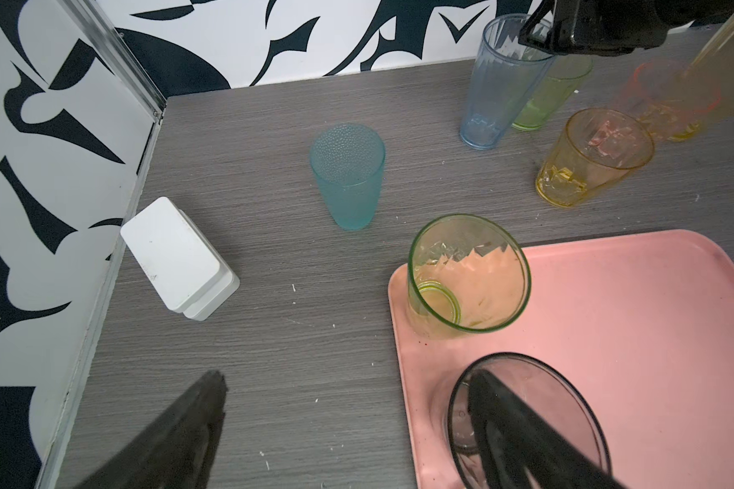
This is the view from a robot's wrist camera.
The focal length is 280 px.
Q: From the jaws, how far left or right is the pink tray @ [626, 335]?
Options: left 30.2 centimetres | right 30.2 centimetres
A: right 30.2 centimetres
Q: Along the direction of approach, how far does the pink tray @ [626, 335] lie ahead of the tips?
Options: 9.6 centimetres | 15.2 centimetres
A: 15.2 centimetres
